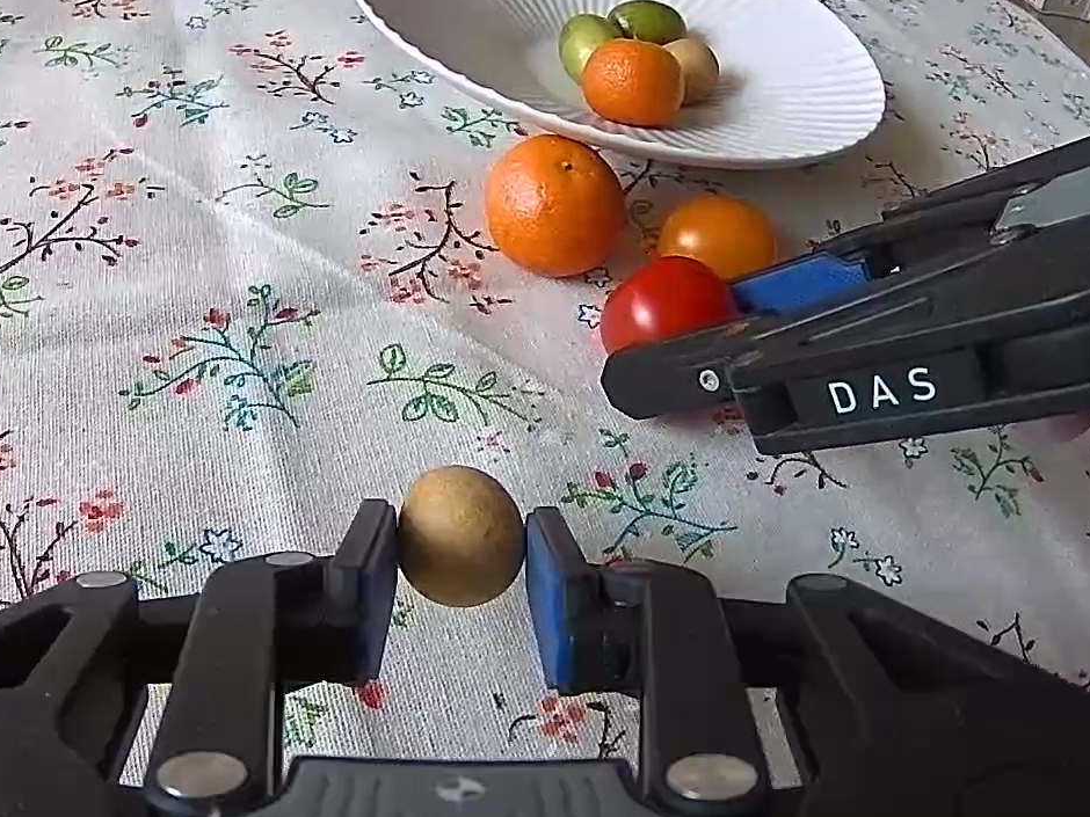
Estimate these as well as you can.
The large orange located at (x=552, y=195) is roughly 40mm across.
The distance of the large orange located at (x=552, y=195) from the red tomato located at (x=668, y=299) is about 45mm.
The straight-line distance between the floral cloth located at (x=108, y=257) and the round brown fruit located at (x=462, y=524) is 149mm.
